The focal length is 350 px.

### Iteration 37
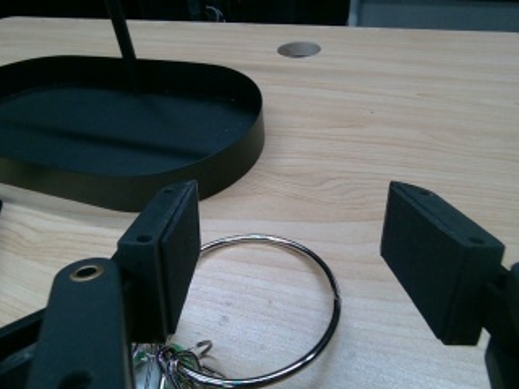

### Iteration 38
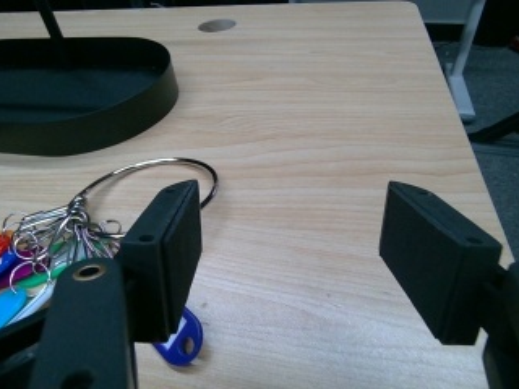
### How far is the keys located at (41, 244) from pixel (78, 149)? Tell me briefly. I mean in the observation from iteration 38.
Best guess: 9.7 centimeters.

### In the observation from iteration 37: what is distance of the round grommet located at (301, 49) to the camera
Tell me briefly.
Close to 40.5 centimeters.

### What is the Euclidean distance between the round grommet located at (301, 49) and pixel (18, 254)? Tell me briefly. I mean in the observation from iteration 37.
~34.1 centimeters

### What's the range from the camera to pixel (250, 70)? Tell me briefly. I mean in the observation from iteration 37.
It's about 37.2 centimeters away.

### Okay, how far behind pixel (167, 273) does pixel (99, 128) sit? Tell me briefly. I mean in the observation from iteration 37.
23.0 centimeters more distance.

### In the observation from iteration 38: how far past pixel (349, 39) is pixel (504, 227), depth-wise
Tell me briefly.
Something like 59.4 centimeters.

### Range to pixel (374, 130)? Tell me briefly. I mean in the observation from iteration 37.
It's about 27.1 centimeters away.

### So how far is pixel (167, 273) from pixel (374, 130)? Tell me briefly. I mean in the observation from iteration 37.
23.5 centimeters or so.

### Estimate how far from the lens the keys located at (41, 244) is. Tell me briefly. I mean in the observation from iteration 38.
It's roughly 18.8 centimeters from the lens.

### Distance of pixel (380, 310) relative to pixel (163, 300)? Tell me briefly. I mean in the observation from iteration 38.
Somewhere around 11.5 centimeters.

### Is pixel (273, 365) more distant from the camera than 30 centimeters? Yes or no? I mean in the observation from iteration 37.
No.

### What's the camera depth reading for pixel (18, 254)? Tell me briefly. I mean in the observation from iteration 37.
It's roughly 20.5 centimeters from the lens.

